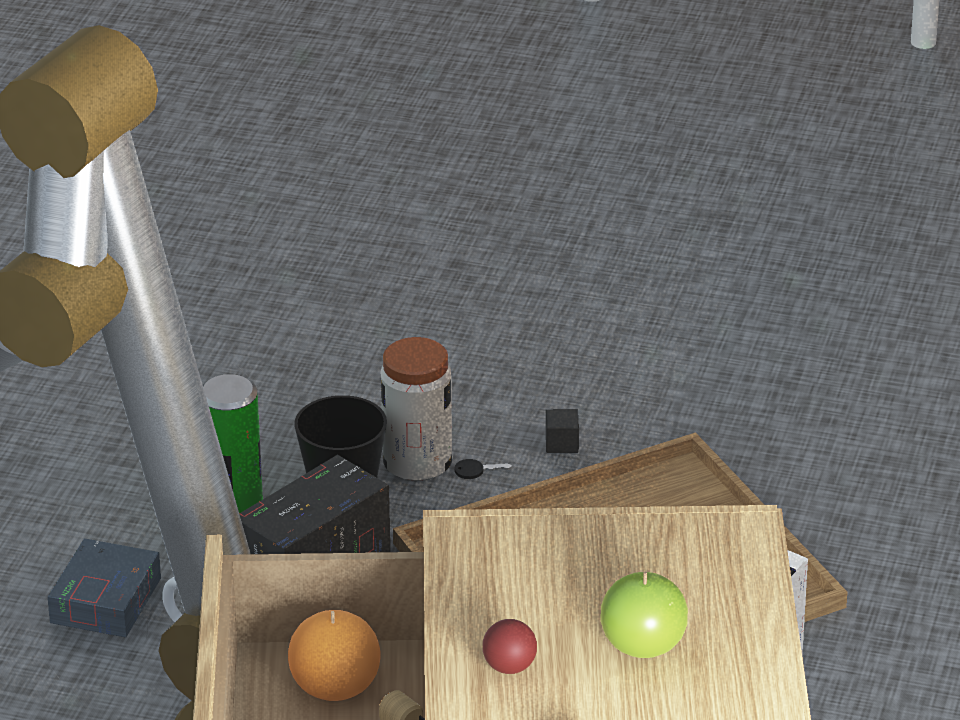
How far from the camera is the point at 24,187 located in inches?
151.64

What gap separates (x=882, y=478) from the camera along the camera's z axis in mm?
3430

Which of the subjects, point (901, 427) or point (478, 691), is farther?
point (901, 427)

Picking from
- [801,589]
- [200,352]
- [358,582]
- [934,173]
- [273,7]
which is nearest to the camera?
[358,582]

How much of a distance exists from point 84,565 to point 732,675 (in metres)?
0.816

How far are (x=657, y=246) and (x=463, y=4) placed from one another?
1.758ft

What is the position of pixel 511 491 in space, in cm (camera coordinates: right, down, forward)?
(2.9, 12.1, 338.8)

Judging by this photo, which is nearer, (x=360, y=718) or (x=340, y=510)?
(x=360, y=718)

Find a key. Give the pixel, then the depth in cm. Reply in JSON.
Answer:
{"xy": [476, 468], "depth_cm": 344.1}

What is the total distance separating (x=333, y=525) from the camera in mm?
3258

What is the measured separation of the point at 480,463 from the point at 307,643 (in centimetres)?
69.0

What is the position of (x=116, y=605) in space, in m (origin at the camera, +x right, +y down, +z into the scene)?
(-0.319, 0.215, 3.234)

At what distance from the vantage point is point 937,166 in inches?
152.53

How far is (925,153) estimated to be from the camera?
3895 millimetres

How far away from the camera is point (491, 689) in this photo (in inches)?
104.47

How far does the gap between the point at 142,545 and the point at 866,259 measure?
83.8cm

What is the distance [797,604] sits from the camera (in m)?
3.080

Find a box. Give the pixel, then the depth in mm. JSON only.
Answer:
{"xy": [104, 587], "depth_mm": 3255}

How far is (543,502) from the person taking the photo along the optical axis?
11.149ft
